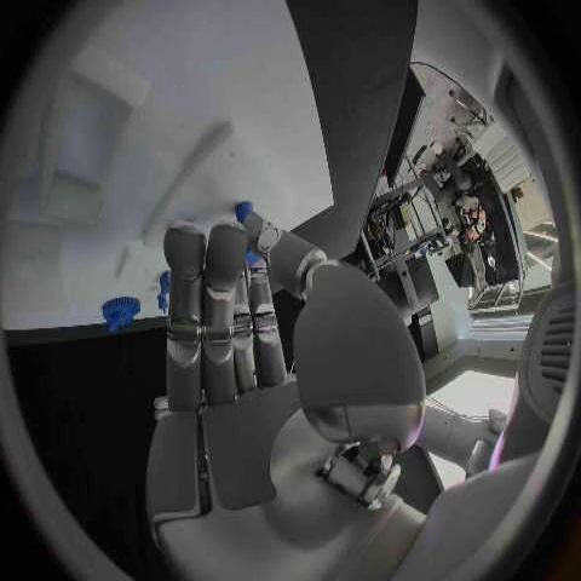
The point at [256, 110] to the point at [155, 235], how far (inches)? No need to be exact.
4in
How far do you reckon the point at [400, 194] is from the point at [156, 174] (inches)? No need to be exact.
52in
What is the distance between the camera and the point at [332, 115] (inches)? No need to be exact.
4in
